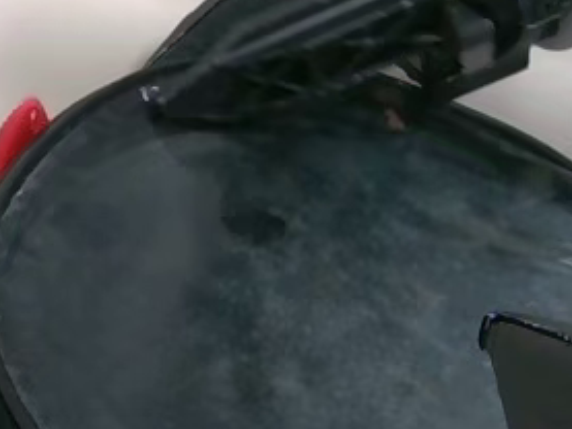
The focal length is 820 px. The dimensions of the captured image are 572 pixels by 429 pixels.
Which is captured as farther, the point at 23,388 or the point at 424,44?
the point at 424,44

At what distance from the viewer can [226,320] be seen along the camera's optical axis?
0.17m

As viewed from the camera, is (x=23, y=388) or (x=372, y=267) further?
(x=372, y=267)

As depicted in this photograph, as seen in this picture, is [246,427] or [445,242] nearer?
[246,427]

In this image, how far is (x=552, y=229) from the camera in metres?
0.21

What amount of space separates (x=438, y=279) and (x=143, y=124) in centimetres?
7.9

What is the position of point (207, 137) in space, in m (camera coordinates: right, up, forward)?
(-0.020, 0.019, 0.207)

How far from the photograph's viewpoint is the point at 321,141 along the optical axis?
21.7cm

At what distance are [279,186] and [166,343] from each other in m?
0.06

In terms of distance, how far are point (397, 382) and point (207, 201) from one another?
0.06 m

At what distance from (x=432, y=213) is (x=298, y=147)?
0.04 metres

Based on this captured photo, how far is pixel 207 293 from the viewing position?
172mm

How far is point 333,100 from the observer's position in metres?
0.23

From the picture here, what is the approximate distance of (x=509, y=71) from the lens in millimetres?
225

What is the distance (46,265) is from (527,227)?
0.12 meters

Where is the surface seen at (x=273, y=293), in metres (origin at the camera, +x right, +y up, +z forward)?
(-0.003, -0.017, 0.177)

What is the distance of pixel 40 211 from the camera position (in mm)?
171

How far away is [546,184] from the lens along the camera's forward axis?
0.22m

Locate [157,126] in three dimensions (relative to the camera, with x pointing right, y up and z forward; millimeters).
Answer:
(-32, 22, 203)

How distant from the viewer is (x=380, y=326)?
179mm

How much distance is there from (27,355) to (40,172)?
0.05 meters
